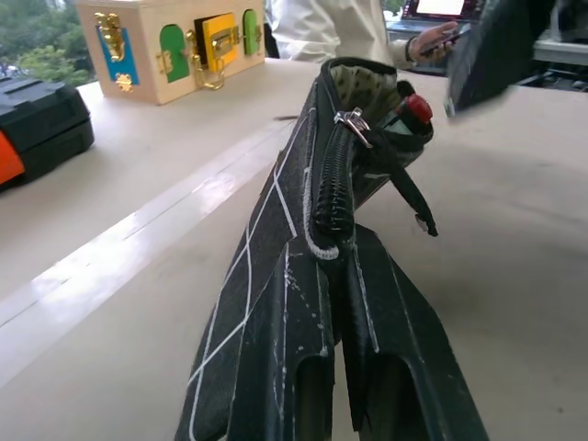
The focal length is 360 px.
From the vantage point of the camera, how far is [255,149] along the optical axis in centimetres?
35.3

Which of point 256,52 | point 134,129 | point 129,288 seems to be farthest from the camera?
point 256,52

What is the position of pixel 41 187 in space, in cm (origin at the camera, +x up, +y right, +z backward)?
(2.8, -20.9, -30.0)

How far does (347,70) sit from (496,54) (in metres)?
0.061

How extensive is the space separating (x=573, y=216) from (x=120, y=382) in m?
0.302

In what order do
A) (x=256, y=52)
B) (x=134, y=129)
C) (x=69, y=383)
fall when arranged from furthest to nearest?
1. (x=256, y=52)
2. (x=134, y=129)
3. (x=69, y=383)

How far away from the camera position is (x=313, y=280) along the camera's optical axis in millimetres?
68

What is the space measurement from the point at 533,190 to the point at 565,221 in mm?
40

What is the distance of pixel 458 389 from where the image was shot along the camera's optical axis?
56mm

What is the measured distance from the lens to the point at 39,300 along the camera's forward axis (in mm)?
203

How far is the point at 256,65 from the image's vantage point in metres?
0.615

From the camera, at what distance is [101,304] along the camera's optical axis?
20.0 cm

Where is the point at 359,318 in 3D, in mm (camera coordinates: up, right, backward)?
(-17, 12, -63)

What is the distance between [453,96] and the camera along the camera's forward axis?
0.120 metres

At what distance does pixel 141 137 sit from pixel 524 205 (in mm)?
354

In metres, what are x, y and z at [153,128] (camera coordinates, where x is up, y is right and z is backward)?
(0.102, -0.150, -0.393)

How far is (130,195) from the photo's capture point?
0.290 meters

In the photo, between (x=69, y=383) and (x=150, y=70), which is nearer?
(x=69, y=383)

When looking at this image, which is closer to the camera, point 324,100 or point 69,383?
point 324,100

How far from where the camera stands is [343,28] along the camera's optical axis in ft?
2.585

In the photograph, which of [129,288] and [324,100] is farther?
[129,288]

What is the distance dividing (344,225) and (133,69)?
1.482ft

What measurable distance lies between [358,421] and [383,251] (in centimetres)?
3.3
